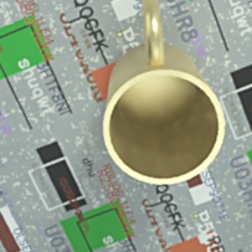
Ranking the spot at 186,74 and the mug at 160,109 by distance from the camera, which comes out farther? The mug at 160,109 is more distant.
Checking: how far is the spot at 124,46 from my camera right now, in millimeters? It's roughly 334 millimeters from the lens.
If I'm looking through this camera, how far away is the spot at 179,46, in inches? Maybe 13 inches.
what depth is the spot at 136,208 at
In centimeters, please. Around 38 centimeters.
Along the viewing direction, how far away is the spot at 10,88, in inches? It's about 14 inches away.
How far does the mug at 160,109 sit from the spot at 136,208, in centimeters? I'd say 9 centimeters.
